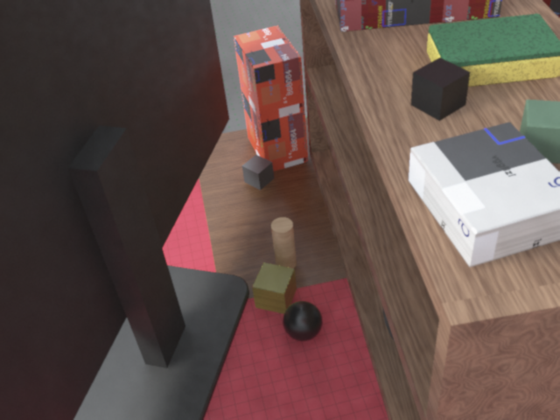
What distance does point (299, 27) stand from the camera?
10.292 ft

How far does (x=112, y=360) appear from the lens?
705 millimetres

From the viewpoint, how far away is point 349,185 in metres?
0.665

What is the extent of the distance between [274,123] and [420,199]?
1.461 feet

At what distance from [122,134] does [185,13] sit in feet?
0.707

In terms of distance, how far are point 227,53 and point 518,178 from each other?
2.723 m

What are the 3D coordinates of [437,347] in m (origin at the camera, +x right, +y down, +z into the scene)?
(0.097, 0.085, 0.409)

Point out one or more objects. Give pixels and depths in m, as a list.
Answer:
- box [489,192]: 0.405 m
- ball [302,321]: 0.687 m

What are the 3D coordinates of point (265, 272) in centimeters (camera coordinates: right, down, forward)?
(-1.6, 7.0, 74.1)

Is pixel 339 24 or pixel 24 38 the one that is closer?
pixel 24 38

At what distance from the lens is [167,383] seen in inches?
26.72

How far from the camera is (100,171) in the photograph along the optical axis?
511mm

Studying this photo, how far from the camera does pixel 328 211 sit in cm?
84.0

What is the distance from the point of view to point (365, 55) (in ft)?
1.929

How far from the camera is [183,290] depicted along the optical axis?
768mm

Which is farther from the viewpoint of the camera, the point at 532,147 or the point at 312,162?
the point at 312,162

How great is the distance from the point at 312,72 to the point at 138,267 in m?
0.358

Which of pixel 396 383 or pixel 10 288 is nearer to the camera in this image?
pixel 10 288
